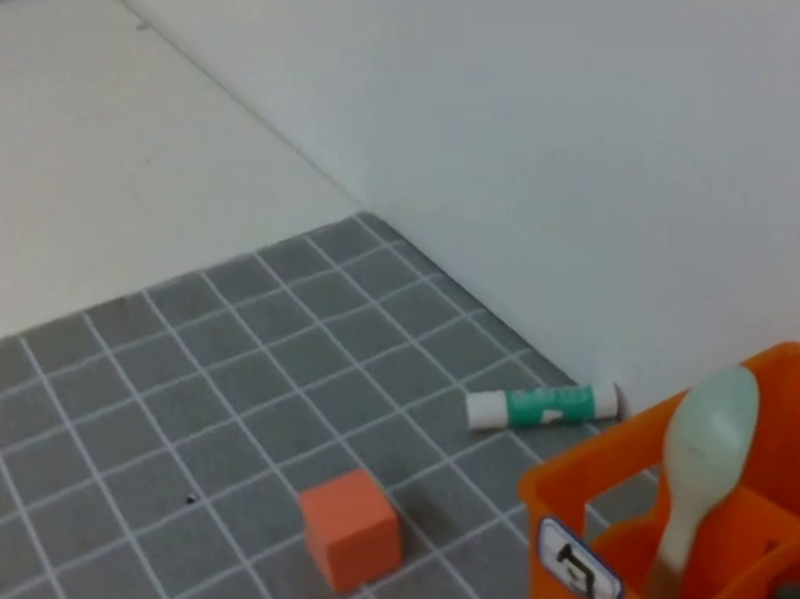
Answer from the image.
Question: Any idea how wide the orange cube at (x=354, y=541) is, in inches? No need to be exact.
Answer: About 2 inches.

